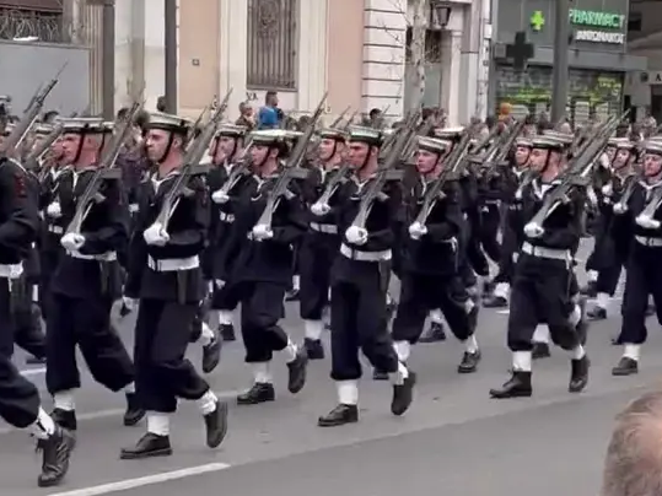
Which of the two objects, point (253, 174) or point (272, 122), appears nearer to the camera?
point (253, 174)

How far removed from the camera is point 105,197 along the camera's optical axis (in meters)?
7.68

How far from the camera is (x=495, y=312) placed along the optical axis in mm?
14265

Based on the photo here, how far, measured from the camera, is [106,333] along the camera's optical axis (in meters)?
7.94

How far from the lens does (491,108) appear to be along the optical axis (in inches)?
1267

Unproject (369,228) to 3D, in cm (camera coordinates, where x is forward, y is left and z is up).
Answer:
(861, -23, 11)

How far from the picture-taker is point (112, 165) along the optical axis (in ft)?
26.3

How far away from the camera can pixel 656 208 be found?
1040cm

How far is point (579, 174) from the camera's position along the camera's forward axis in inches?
375

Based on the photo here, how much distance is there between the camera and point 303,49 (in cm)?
2758

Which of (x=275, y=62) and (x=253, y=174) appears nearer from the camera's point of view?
(x=253, y=174)

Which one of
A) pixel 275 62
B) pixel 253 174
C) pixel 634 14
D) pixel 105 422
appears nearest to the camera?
pixel 105 422

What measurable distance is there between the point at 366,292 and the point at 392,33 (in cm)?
2086

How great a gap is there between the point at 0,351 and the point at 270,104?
42.6 ft

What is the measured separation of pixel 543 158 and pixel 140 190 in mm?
2816

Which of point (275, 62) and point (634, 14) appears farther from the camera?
point (634, 14)

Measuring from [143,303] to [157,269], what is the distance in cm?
21

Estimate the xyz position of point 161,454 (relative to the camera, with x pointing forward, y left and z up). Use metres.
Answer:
(7.62, 0.90, -1.09)

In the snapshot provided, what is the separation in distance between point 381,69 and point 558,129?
602 inches

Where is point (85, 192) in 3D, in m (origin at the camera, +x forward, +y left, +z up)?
(7.71, 1.31, 0.30)

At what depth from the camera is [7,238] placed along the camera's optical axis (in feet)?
21.7

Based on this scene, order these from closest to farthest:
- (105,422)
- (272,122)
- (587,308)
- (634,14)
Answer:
(105,422) → (587,308) → (272,122) → (634,14)

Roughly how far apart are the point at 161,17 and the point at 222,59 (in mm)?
1667
